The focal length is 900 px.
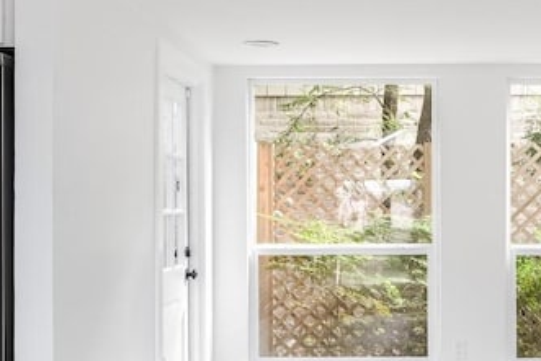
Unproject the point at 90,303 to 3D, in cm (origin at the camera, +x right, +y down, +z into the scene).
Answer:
(-66, 45, 337)

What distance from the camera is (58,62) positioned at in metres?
3.07

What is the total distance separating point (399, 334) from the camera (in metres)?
5.62

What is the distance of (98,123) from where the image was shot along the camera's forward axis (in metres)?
3.48

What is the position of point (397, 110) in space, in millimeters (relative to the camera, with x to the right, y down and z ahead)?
(806, -445, 5661)

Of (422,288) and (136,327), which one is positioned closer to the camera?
(136,327)

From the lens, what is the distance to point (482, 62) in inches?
214

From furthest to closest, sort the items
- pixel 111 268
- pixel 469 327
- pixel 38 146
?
pixel 469 327, pixel 111 268, pixel 38 146

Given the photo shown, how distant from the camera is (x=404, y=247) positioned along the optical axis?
5.61 m

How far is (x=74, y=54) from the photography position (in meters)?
3.23

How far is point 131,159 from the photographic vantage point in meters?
3.90

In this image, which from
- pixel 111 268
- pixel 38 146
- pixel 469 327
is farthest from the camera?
pixel 469 327

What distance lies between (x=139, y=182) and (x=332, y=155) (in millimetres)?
1952

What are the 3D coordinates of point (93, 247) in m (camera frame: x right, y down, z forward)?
(-0.65, 0.25, 3.41)

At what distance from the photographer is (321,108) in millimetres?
5731

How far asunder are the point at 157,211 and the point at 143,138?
0.41 metres

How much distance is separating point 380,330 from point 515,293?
0.89 m

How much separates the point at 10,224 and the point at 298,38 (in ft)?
6.95

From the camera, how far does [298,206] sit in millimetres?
5737

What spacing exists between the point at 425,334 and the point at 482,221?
2.64 ft

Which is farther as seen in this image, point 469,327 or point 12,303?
point 469,327

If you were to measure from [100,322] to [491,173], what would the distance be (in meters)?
2.89

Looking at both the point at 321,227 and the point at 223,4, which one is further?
the point at 321,227
